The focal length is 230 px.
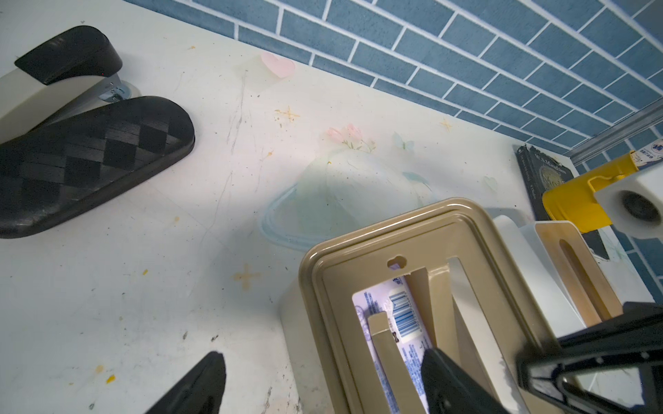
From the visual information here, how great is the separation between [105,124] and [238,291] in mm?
170

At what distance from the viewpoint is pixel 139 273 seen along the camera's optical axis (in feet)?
0.625

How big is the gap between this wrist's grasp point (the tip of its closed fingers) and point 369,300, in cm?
8.4

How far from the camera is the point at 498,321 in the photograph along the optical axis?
144 mm

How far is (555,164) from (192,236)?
73.8 cm

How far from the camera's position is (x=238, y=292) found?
0.210 m

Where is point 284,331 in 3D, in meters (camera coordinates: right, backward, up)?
(-0.036, -0.210, -0.093)

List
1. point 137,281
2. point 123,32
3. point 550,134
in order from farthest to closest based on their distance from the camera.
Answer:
1. point 550,134
2. point 123,32
3. point 137,281

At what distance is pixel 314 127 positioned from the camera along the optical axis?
12.98 inches

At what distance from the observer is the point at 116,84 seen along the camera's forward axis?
0.743 feet

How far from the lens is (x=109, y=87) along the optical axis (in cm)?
22.1

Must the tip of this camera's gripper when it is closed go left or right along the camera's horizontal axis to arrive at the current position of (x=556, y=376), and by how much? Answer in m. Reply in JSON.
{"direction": "right", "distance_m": 0.129}

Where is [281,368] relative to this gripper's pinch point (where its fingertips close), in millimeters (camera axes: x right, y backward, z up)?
(-36, -103, -67)

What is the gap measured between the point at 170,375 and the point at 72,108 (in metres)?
0.227

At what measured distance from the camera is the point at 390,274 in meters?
0.146

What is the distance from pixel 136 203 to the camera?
0.210 meters

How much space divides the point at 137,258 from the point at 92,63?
161mm

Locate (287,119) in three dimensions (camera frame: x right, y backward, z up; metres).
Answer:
(-0.050, -0.317, 0.130)

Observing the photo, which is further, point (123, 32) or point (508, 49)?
point (508, 49)

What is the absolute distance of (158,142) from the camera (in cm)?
20.9

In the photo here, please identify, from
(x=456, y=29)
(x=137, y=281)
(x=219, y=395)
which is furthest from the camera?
(x=456, y=29)

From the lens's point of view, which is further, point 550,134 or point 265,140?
point 550,134

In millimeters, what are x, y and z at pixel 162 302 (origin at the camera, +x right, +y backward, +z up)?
(-131, -189, -61)

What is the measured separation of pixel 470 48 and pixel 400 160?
0.767ft

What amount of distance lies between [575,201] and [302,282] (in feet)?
1.694

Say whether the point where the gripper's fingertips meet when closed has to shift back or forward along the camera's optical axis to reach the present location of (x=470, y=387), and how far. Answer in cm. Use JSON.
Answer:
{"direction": "back", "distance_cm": 2.5}

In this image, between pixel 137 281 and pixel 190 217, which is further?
pixel 190 217
